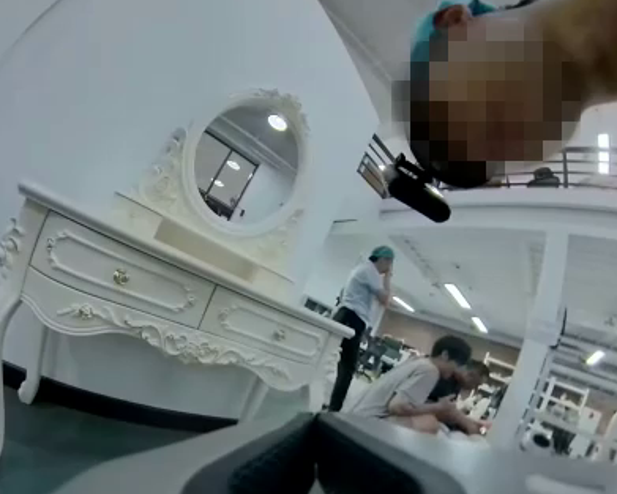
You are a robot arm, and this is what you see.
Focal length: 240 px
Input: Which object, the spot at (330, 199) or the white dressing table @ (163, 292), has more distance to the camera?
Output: spot at (330, 199)
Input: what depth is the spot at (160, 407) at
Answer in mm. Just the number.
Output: 736
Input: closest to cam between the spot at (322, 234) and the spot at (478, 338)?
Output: spot at (322, 234)
